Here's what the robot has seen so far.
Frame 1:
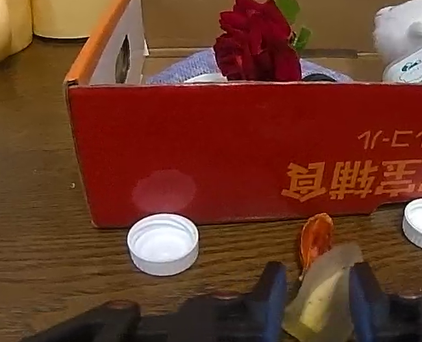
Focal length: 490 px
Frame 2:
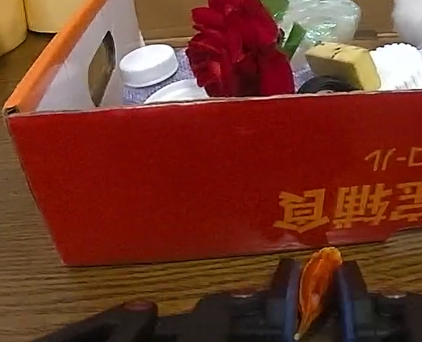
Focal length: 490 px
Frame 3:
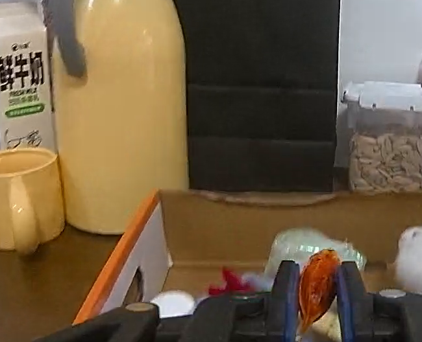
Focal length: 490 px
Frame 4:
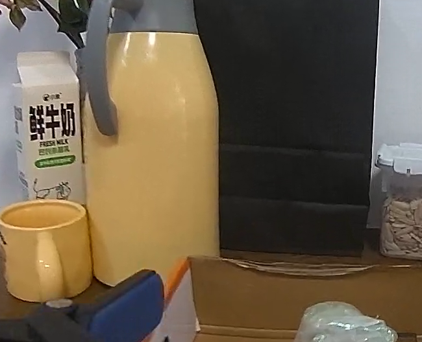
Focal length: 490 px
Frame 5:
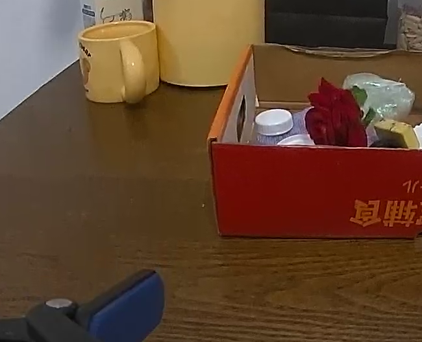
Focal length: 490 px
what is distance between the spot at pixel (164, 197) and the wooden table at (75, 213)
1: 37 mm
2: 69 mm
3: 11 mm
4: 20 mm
2
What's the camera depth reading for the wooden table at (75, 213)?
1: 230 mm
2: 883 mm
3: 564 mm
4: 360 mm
4
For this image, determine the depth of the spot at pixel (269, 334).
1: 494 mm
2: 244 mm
2
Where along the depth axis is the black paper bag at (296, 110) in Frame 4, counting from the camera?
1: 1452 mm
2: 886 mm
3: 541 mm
3
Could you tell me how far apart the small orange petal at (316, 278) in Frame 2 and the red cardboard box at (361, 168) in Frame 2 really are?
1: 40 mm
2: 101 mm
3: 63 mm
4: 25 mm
1
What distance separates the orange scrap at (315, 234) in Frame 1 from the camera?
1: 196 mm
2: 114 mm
1
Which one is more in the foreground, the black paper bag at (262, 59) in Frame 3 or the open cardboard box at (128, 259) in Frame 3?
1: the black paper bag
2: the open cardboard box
2
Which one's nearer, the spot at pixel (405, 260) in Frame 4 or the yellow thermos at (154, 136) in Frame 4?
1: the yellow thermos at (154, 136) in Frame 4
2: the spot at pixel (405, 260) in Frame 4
1
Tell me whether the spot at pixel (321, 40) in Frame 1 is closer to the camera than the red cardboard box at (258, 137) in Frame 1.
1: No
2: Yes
1
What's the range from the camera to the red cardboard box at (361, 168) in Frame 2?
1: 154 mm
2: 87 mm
1
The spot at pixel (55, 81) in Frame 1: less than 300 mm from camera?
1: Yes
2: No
2
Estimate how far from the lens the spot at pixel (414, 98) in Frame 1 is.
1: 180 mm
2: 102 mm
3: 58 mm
1
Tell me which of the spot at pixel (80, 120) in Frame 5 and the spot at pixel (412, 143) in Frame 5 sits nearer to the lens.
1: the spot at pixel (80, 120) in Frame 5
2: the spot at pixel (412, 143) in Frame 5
2
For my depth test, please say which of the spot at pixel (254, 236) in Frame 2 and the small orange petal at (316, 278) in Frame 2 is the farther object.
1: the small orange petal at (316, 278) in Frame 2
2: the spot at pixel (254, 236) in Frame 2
2
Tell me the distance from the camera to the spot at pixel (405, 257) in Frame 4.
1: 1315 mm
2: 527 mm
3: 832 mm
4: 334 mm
2
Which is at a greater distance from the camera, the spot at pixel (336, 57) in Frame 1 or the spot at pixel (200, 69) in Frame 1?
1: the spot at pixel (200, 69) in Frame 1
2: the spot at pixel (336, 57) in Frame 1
2
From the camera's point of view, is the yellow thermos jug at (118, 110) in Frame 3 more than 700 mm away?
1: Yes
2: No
2
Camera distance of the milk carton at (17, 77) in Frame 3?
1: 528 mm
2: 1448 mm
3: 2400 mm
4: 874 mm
1
